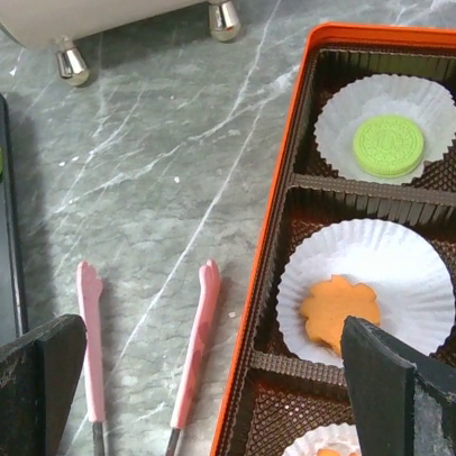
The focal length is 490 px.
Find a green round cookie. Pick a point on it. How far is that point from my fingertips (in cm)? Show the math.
Where the fingertips would meet: at (212, 328), depth ≈ 14.9 cm
Green round cookie: at (389, 137), depth ≈ 31.2 cm
Forward = object depth − fingertip depth = 31.2 − 14.9 = 16.3 cm
Right of the fingertips ≈ 10.7 cm
Down from the fingertips ≈ -10.2 cm
Total distance = √(forward² + right² + down²) = √(16.3² + 10.7² + (-10.2)²) = 22.0 cm
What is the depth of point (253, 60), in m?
0.376
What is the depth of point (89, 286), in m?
0.303
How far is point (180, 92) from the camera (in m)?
0.376
